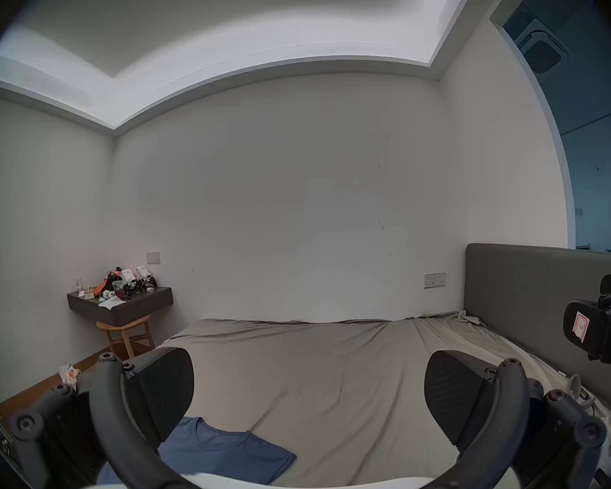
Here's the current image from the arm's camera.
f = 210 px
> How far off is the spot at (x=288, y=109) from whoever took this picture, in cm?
133.4 cm, roughly.
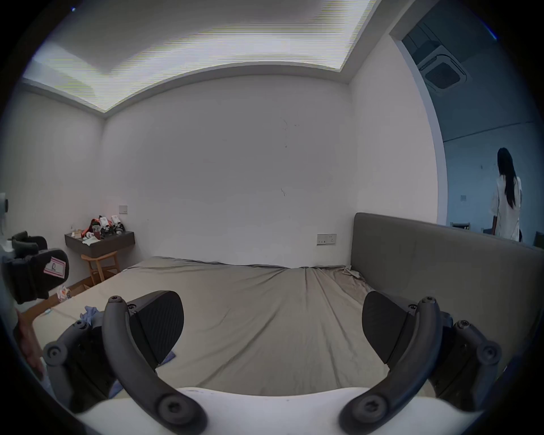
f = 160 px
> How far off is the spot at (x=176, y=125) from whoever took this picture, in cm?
124.1 cm, roughly.
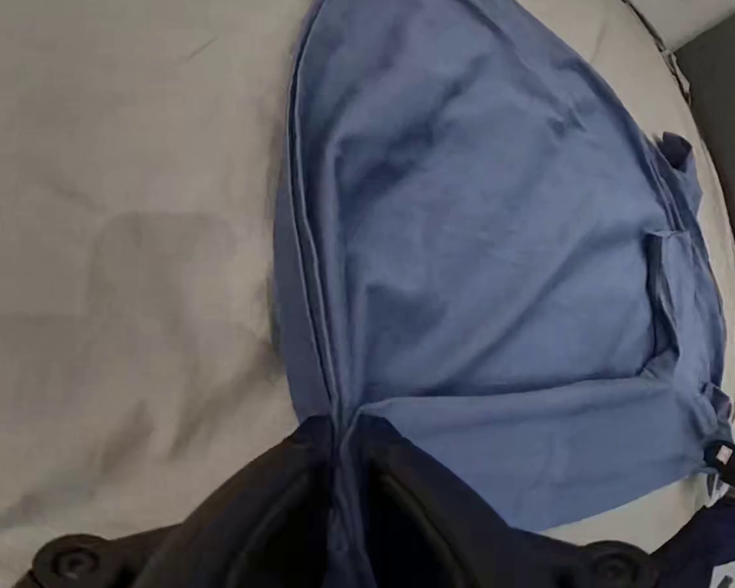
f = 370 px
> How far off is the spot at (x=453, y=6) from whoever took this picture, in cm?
21.7 cm, roughly.
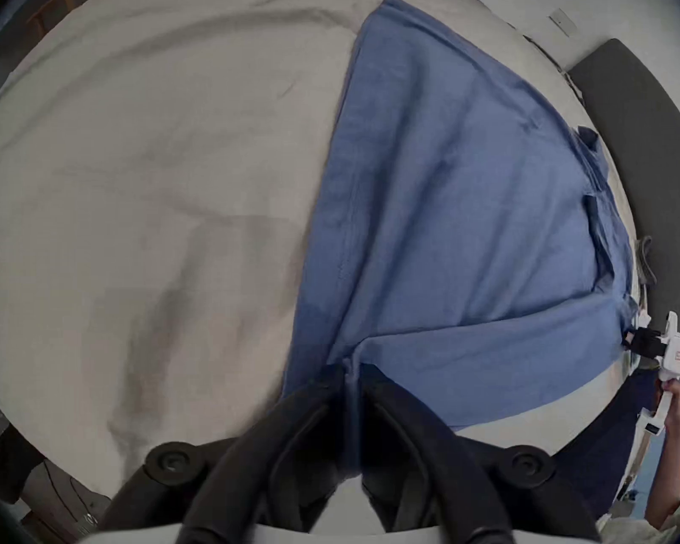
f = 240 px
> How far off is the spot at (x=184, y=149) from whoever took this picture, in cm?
10.2 cm, roughly.
